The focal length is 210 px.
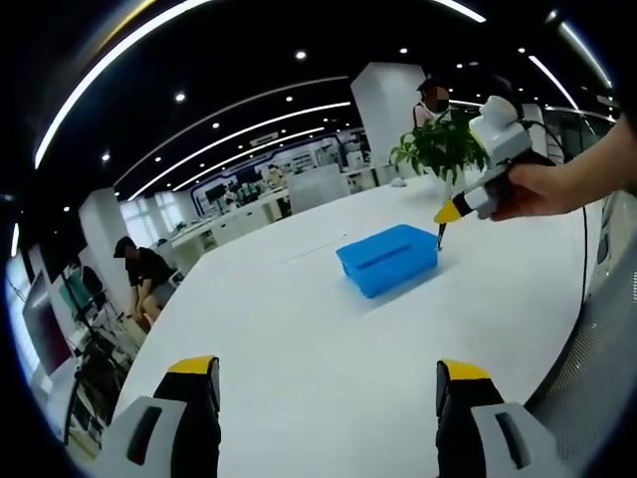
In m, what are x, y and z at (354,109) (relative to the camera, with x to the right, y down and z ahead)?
(0.633, -3.627, 4.190)

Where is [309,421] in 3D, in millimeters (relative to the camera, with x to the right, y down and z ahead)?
(-22, 183, 180)

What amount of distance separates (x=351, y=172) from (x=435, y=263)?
2.924 meters

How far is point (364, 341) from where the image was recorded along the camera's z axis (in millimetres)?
270

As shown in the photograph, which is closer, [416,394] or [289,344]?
[416,394]

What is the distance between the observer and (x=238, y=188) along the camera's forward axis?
452.3cm

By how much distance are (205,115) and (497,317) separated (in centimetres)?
421.6

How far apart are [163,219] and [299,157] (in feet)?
12.292

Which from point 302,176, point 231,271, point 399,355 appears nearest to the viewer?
point 399,355

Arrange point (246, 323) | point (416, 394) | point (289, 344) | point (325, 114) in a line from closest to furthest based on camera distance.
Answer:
point (416, 394)
point (289, 344)
point (246, 323)
point (325, 114)

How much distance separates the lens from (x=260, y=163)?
4506mm

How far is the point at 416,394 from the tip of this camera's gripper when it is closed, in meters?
0.140

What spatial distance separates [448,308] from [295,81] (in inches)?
161.44

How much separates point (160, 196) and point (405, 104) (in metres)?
5.678

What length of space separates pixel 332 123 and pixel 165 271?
15.528ft

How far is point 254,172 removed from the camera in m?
4.551

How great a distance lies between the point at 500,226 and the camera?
0.399 meters

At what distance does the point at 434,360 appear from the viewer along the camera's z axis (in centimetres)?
20.4

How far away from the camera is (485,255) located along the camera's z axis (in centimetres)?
33.4

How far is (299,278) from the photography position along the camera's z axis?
486 mm

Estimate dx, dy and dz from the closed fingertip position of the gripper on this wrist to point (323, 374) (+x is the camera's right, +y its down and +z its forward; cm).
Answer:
(-1.0, 9.1, 12.2)

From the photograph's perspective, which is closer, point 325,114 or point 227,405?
point 227,405

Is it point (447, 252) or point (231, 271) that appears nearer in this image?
point (447, 252)

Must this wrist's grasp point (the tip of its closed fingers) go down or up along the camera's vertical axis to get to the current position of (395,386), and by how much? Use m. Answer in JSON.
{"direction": "down", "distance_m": 0.086}

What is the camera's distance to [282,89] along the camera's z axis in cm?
281.9

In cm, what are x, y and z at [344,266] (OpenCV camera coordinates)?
(3.2, 1.8, 41.6)

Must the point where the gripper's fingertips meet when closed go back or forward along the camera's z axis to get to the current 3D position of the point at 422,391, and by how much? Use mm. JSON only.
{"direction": "forward", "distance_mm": 60}
